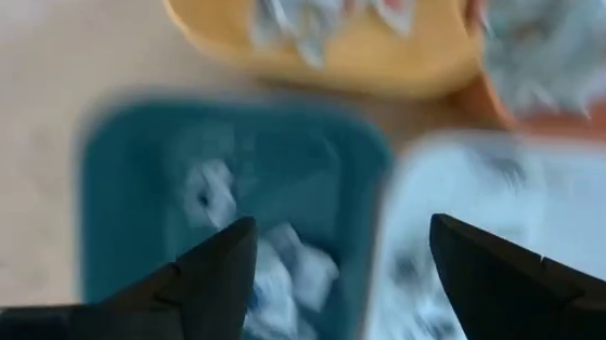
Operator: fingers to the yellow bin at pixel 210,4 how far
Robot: approximately 0.153m
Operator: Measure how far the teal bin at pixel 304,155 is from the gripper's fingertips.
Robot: approximately 0.129m
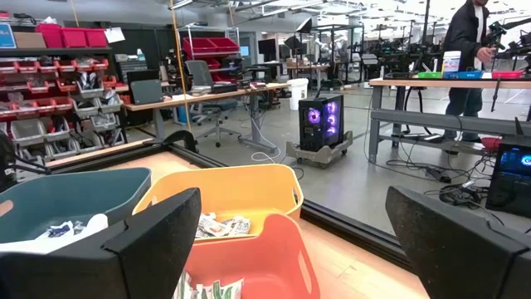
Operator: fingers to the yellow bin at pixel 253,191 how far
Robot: approximately 0.340m
